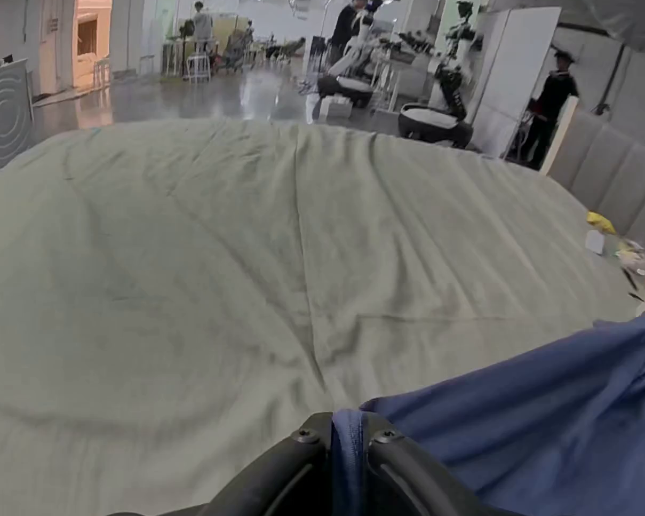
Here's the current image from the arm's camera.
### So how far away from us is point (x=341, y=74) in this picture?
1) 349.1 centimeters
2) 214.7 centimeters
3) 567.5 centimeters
1

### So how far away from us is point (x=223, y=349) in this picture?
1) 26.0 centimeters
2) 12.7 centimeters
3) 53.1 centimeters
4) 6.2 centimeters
1

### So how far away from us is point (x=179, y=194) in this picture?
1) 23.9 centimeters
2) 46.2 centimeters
2

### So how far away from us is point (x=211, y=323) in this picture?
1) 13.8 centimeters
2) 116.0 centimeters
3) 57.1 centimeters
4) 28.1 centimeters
4

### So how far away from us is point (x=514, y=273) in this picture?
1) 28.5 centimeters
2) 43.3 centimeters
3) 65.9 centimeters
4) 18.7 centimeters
2

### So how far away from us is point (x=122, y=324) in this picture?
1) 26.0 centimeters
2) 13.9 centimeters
1

